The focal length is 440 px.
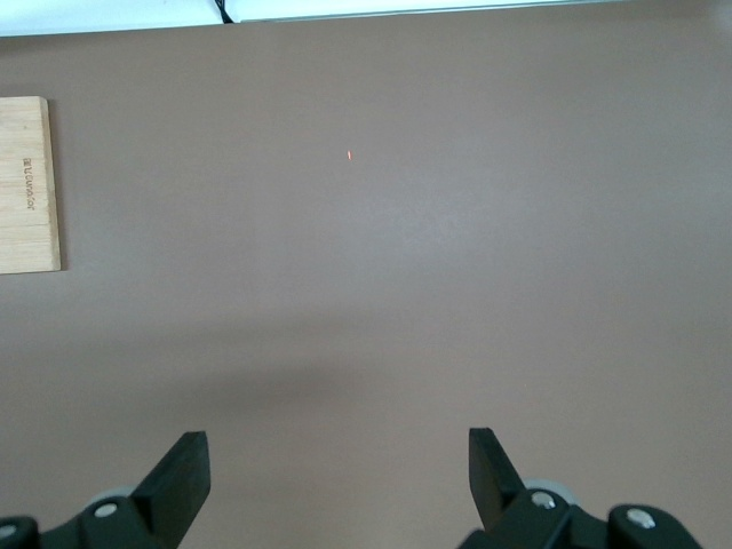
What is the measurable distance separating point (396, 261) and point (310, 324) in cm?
15.2

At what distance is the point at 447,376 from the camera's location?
0.640 meters

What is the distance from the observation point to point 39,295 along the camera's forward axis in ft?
2.061

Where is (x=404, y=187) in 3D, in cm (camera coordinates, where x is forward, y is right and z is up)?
(62.8, 5.0, 12.7)

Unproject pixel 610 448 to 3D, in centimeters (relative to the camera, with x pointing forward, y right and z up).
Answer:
(64.7, 35.6, -25.5)

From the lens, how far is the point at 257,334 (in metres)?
0.634

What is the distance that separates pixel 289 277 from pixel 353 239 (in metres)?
0.106

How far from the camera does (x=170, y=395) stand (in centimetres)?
63.7

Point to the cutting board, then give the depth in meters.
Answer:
(29, 183), 0.604 meters

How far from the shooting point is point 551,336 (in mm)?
639

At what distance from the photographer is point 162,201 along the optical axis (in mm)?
625

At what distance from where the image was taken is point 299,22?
61.8 centimetres

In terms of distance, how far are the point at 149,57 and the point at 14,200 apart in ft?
0.890

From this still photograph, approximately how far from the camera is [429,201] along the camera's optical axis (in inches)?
24.79

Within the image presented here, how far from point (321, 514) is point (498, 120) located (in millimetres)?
624
